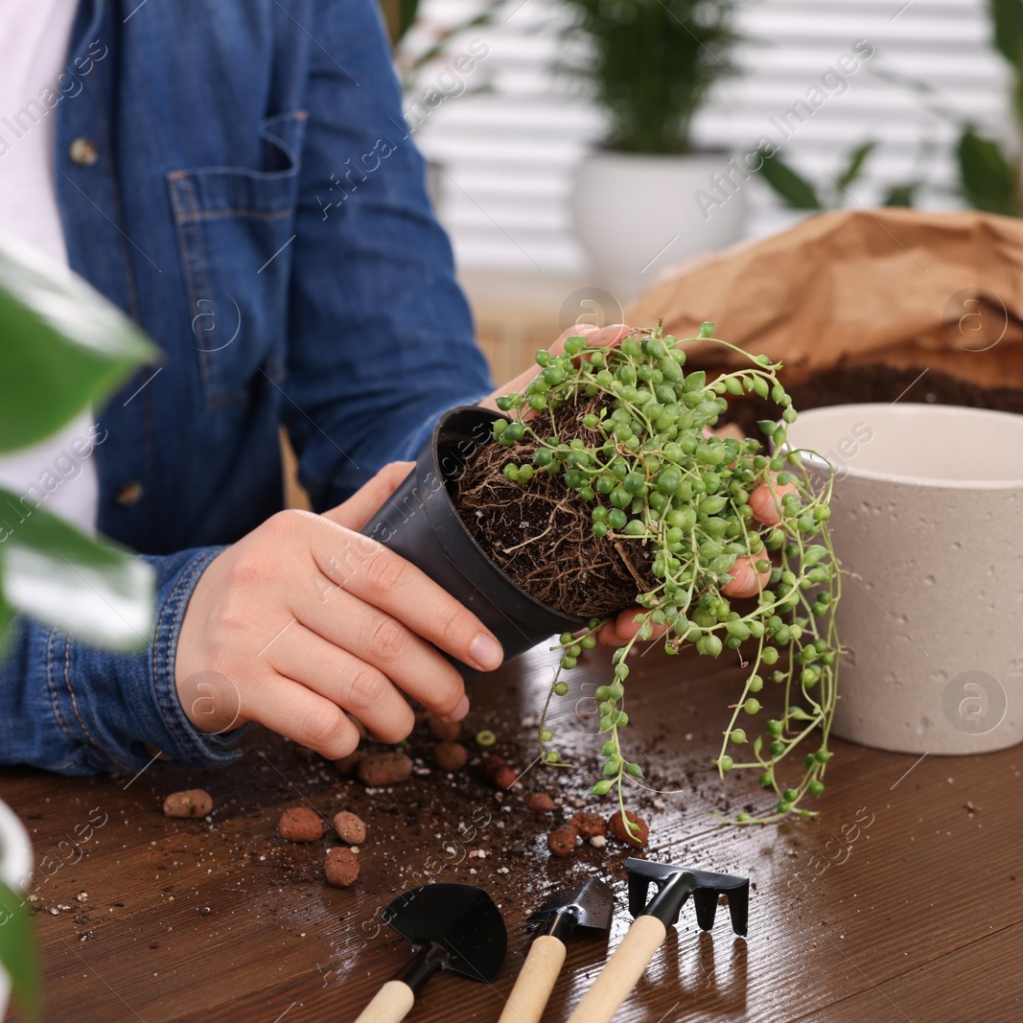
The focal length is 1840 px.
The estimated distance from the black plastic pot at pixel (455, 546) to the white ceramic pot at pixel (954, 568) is 23 cm.
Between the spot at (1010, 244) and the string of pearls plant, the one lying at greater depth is the spot at (1010, 244).
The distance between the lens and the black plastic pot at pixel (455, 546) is 74 cm.
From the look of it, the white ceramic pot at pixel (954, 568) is 81 cm from the camera.
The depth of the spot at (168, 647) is 80 cm.
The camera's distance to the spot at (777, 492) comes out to 76 cm.
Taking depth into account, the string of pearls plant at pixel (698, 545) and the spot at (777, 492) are 7 cm apart.
